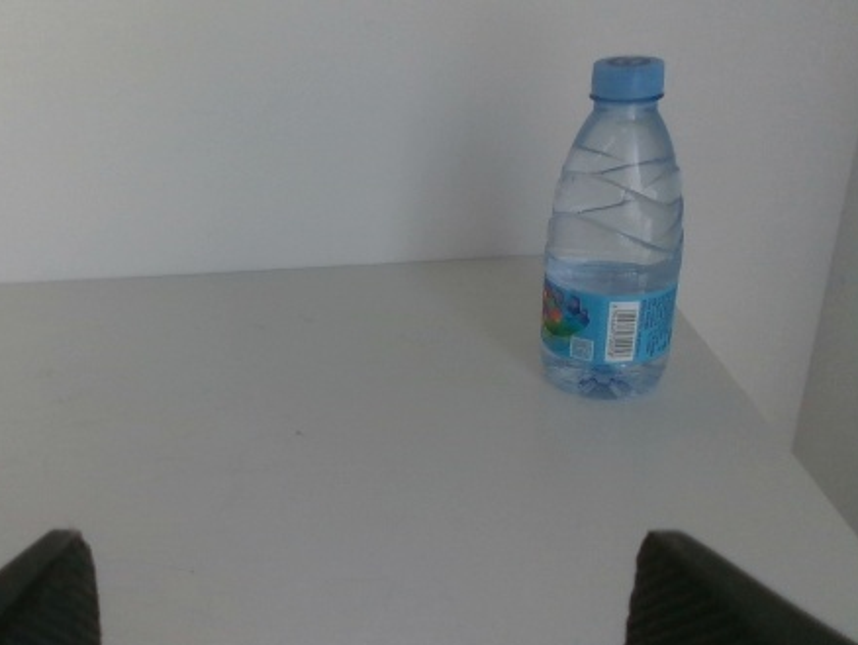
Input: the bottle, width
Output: 6.1 cm.
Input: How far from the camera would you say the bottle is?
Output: 42.1 cm.
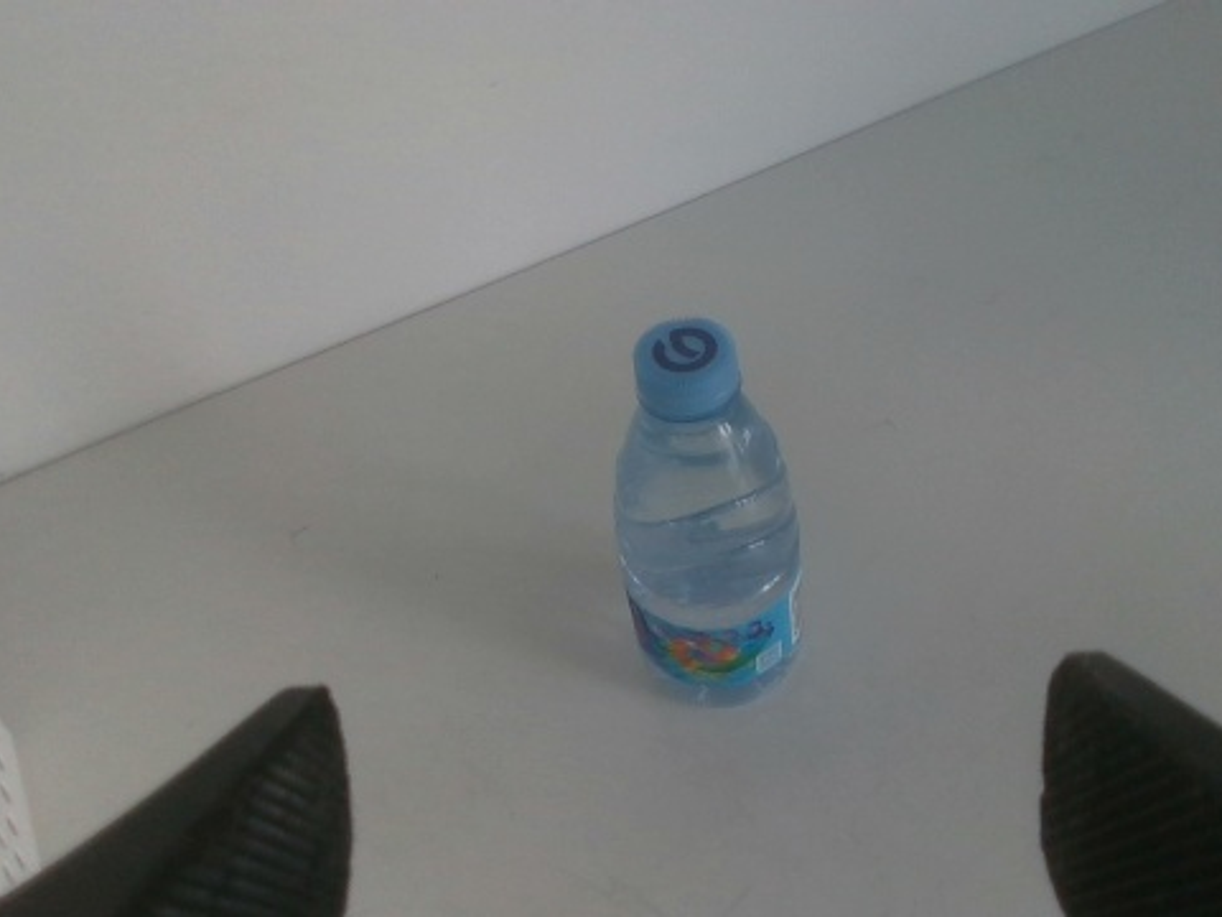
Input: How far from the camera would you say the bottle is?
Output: 36.9 cm.
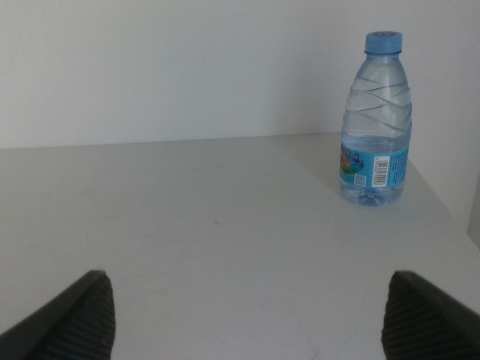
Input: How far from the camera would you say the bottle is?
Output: 42.3 cm.
